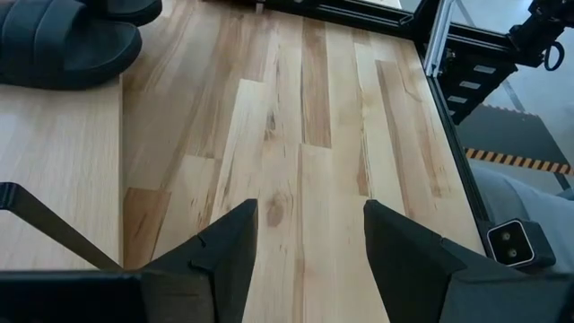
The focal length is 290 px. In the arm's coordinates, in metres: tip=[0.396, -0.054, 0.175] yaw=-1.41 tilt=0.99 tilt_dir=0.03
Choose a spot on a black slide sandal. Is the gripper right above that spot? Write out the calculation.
Black slide sandal: at (66, 50)
Where the gripper would land: (262, 308)
Error right in the image ≈ -0.218 m
Error up in the image ≈ 0.214 m
Image right, in the arm's axes = (cos(yaw), sin(yaw)) = (cos(-1.41), sin(-1.41)) = (0.160, -0.987)
Image up, in the arm's axes = (-sin(yaw), cos(yaw)) = (0.987, 0.160)
Move = error right × image right + error up × image up = -0.218 × (0.160, -0.987) + 0.214 × (0.987, 0.160) = (0.176, 0.249) m
Goal = tip + move = (0.396, -0.054) + (0.176, 0.249) = (0.572, 0.195) m
Distance to move = √(0.176² + 0.249²) = 0.305 m
Lined up (within 0.02 m)? 0.305 ≥ 0.02, so no
